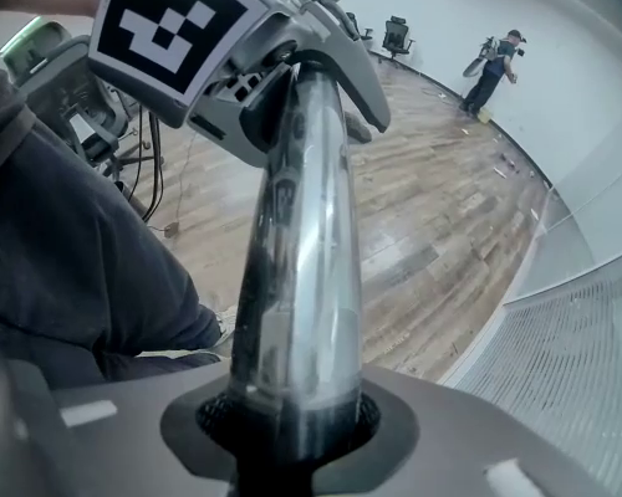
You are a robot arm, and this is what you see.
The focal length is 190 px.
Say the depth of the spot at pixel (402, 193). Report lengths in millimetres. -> 1174 millimetres.
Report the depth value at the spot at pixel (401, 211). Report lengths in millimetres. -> Depth: 1095 millimetres.
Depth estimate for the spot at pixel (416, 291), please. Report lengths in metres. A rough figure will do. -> Its depth is about 0.87 metres.
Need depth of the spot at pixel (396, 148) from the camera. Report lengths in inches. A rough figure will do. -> It's 56 inches away.
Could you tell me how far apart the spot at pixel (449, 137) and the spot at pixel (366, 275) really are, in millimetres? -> I get 2125 millimetres.
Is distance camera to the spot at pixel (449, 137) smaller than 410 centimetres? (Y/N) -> Y
